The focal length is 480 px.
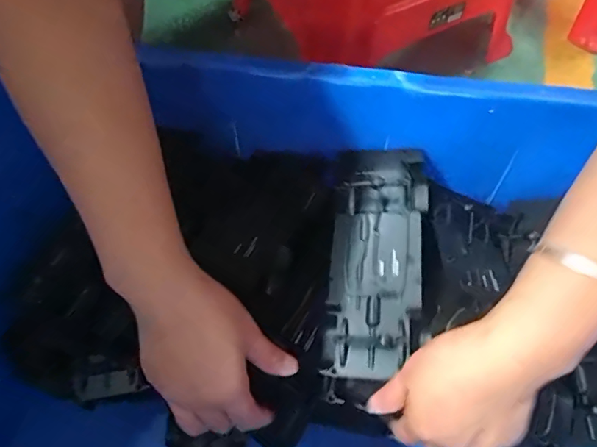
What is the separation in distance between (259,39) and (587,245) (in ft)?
2.70

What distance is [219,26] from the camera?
884mm

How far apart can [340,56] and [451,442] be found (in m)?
0.52

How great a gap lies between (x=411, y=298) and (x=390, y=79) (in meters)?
0.17

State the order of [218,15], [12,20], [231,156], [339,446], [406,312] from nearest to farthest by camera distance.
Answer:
1. [12,20]
2. [406,312]
3. [231,156]
4. [339,446]
5. [218,15]

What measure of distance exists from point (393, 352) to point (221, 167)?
231 mm

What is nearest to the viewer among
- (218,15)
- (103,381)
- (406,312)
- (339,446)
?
(406,312)

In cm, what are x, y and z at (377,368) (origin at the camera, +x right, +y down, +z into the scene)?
(5.4, 10.0, 32.8)

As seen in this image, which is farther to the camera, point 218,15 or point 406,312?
point 218,15

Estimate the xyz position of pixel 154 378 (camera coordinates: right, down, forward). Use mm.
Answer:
(-88, 94, 290)

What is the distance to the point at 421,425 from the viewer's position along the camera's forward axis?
11.32 inches

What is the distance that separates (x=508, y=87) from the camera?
364 mm

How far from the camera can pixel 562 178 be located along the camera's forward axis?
16.15 inches

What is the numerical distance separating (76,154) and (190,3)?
1050 millimetres

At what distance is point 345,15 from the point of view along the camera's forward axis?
2.027 ft

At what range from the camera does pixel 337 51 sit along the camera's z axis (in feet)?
2.14

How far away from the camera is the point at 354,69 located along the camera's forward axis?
37.5 centimetres

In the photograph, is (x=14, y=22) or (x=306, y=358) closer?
(x=14, y=22)

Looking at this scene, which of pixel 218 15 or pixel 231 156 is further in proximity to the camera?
pixel 218 15

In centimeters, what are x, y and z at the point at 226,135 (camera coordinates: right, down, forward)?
(-6.7, -8.2, 44.3)

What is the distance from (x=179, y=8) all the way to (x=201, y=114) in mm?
848

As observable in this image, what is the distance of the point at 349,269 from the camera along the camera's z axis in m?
0.37

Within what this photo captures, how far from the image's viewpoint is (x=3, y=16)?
0.745 ft
